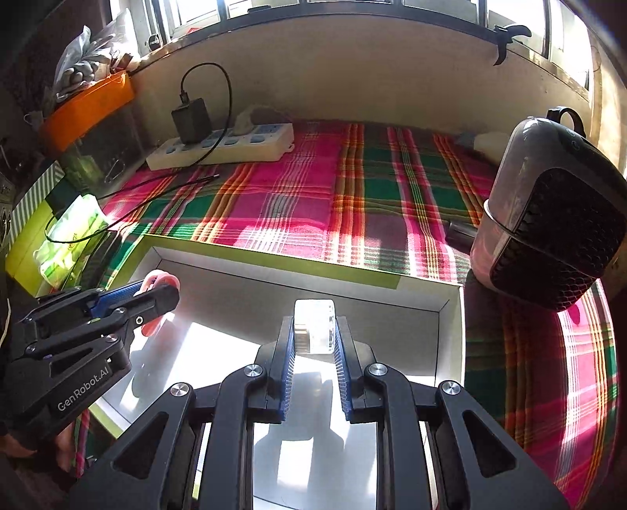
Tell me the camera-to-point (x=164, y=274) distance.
Looks like 14.3 cm.

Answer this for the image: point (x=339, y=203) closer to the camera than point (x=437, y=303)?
nope

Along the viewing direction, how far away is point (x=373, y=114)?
The camera is 33.4 cm from point (x=373, y=114).

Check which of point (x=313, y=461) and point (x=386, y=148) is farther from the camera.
point (x=386, y=148)

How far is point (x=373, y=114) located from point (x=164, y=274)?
approx 37.6 cm

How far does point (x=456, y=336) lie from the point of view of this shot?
Point (x=456, y=336) sits about 10.9 cm away.

